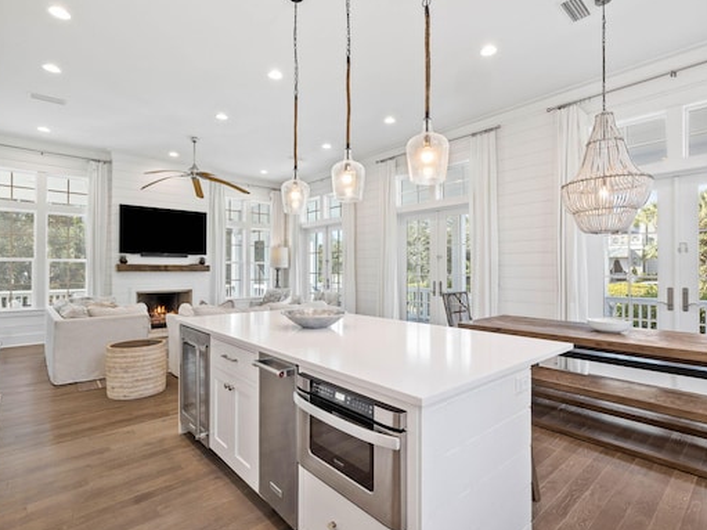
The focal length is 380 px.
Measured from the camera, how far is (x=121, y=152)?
6516mm

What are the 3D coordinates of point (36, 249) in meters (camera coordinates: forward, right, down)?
(6.08, -4.94, -0.24)

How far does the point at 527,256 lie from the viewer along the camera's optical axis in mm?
4543

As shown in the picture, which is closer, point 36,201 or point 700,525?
point 700,525

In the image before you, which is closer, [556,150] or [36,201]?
[556,150]

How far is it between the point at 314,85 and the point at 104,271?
482 cm

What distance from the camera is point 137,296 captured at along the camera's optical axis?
6.71m

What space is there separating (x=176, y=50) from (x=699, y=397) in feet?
15.8

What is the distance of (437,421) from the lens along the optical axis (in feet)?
3.90

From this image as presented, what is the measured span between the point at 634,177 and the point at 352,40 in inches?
96.5

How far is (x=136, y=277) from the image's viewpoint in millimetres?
6628

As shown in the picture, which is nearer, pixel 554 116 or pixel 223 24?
pixel 223 24

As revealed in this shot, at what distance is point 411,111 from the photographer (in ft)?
15.8

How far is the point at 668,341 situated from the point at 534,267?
200 cm

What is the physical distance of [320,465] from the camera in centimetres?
151

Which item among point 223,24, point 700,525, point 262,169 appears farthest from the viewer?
point 262,169

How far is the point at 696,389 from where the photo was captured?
3.45 meters

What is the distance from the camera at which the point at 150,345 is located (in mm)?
3904

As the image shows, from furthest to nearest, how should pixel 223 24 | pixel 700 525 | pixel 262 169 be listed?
pixel 262 169, pixel 223 24, pixel 700 525

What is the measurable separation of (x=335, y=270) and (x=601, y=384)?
5.54m

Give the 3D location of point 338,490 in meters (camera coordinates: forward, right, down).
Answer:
(1.43, -0.06, 0.84)

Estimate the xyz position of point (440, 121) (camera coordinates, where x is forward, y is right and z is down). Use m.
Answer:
(5.16, 1.17, -1.93)

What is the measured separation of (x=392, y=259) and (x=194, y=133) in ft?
11.5
